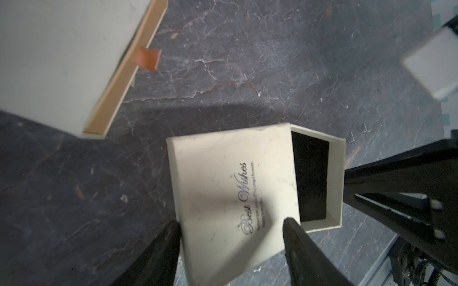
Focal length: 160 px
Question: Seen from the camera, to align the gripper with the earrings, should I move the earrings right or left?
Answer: Left

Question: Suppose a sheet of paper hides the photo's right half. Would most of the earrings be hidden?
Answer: Yes

